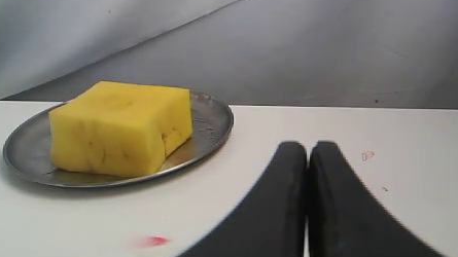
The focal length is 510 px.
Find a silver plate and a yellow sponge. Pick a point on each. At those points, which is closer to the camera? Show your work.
Silver plate: at (28, 144), depth ≈ 61.2 cm
Yellow sponge: at (119, 130), depth ≈ 53.7 cm
Compare the depths: 53.7 < 61.2
Answer: yellow sponge
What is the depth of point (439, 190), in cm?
52.7
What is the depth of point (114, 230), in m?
0.470
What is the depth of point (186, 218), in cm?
48.6
